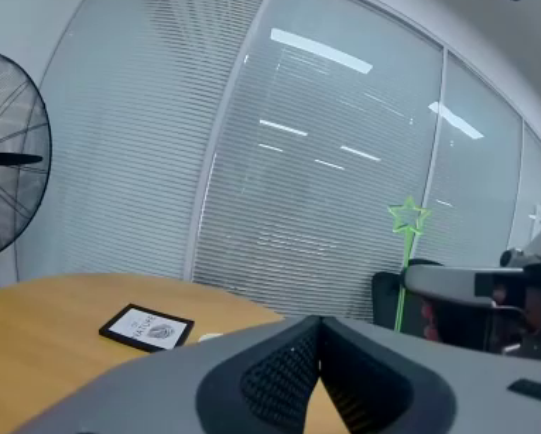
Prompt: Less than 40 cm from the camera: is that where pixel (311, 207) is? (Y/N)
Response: N

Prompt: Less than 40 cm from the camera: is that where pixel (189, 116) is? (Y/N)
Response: N

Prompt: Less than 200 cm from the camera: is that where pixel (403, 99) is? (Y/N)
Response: Y

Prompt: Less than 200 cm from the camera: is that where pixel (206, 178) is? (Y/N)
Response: Y

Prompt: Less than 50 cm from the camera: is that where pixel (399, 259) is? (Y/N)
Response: N

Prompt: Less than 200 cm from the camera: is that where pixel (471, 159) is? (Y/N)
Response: Y

